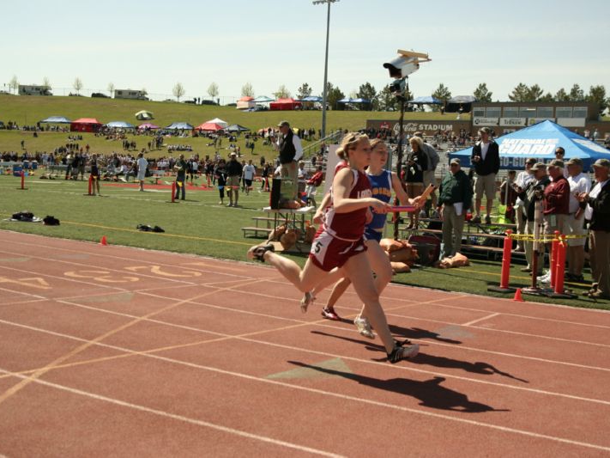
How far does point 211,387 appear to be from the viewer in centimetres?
602

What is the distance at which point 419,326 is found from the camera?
9.04 meters

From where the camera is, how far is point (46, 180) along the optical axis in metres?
43.0

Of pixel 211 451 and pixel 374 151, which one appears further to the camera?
pixel 374 151

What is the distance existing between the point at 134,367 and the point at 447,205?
9.16 meters

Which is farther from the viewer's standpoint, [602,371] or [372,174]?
[372,174]

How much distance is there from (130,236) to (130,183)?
28775 millimetres

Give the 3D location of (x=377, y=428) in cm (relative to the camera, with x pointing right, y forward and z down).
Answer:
(53, 524, 145)

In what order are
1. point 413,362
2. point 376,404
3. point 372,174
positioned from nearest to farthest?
point 376,404 → point 413,362 → point 372,174

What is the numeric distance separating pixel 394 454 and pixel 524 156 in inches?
572

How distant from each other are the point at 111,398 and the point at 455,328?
4.79m

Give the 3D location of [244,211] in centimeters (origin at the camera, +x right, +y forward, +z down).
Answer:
(-221, 2632, -63)

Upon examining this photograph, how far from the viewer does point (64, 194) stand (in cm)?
3108

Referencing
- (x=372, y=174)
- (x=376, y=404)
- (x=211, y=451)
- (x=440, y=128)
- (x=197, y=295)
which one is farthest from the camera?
(x=440, y=128)

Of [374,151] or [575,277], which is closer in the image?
[374,151]

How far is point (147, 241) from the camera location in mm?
16311

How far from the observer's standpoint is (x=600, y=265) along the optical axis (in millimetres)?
11575

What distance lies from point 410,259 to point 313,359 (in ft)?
24.8

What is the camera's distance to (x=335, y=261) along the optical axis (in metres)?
6.83

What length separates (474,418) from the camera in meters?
5.59

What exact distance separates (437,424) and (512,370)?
2001 millimetres

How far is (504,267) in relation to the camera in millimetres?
12087

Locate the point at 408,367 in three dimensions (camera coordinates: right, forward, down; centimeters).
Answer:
(102, 703, 135)
